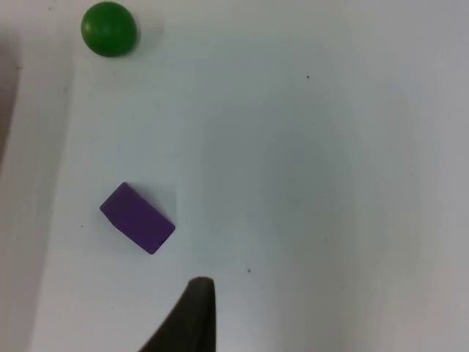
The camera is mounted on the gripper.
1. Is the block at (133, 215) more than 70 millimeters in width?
no
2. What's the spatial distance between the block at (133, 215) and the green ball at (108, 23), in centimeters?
16.1 centimeters
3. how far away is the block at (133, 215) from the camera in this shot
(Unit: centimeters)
34.9 centimeters
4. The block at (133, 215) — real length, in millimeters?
60 millimeters
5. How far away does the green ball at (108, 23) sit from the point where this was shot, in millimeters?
372 millimeters
